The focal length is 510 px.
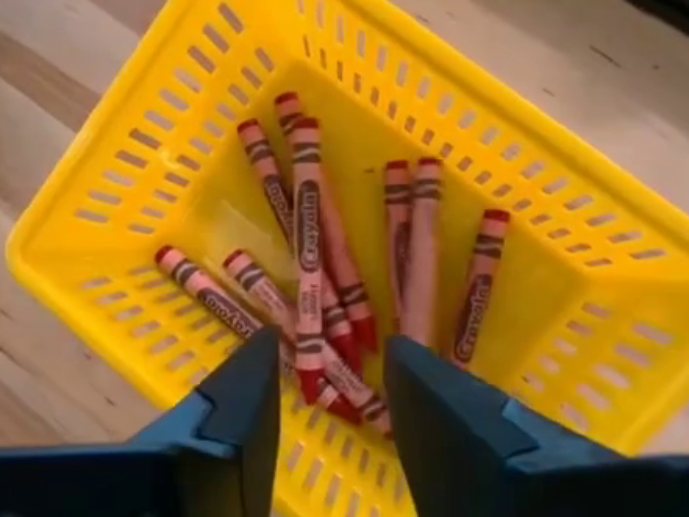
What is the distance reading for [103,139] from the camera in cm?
13.1

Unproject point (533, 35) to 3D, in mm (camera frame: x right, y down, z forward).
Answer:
(62, -74, 175)

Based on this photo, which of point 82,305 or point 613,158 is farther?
point 613,158

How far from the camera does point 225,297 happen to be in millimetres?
174

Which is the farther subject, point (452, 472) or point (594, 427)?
point (594, 427)

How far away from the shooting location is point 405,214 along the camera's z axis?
0.170 metres

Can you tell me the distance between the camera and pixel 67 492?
0.112ft

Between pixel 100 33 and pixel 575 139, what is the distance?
0.170 metres

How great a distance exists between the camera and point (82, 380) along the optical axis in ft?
0.615

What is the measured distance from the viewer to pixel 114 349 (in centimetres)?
12.7

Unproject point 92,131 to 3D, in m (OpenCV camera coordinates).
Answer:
(-0.066, -0.033, 0.127)

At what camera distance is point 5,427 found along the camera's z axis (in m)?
0.190

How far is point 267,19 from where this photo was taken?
15.1 centimetres

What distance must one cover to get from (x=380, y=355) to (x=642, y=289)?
79 mm

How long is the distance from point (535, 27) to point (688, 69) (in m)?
0.049

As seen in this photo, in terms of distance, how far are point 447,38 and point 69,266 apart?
0.468ft

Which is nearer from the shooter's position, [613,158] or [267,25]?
[267,25]

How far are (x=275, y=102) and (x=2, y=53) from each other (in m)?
0.116

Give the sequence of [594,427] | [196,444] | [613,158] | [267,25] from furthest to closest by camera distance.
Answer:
[613,158], [267,25], [594,427], [196,444]

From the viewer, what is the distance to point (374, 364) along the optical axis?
0.576ft

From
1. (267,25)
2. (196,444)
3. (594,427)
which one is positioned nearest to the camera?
(196,444)

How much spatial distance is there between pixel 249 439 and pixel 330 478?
0.088 m

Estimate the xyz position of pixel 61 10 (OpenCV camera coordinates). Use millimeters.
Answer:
(-109, -96, 186)
